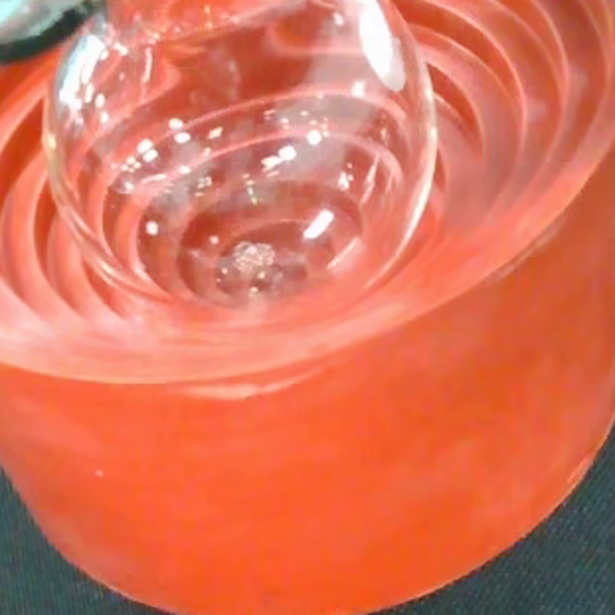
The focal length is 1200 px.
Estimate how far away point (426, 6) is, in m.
0.163
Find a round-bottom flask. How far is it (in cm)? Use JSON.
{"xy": [240, 129], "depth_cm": 14.7}
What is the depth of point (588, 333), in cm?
14.2
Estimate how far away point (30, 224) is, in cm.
16.1
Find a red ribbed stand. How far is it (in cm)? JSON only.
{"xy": [269, 406], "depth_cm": 12.2}
